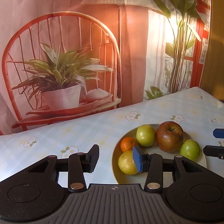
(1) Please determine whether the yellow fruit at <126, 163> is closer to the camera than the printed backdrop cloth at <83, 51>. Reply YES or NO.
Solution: YES
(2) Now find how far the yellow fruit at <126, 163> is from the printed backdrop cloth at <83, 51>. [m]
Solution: Around 0.335 metres, point to point.
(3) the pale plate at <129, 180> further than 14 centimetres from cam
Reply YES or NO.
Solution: YES
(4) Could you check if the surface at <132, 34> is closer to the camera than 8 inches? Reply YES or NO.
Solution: NO
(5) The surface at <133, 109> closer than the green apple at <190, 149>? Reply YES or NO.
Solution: NO
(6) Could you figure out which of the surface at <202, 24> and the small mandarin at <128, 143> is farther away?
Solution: I think the surface at <202, 24>.
